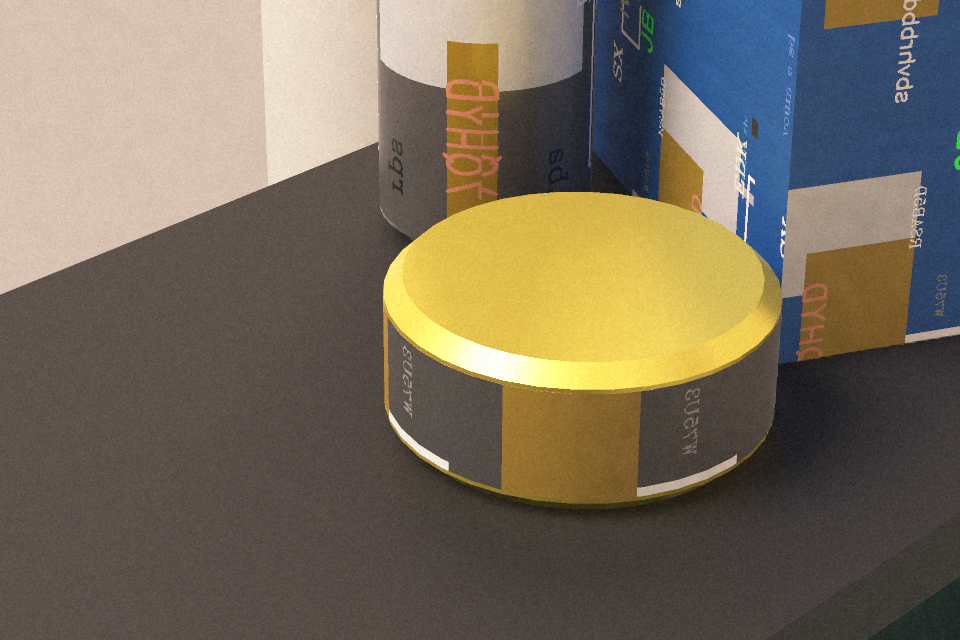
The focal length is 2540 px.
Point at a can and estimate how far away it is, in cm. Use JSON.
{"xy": [581, 349], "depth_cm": 51.1}
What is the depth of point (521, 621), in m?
0.489
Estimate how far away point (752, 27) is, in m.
0.559
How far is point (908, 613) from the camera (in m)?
0.882
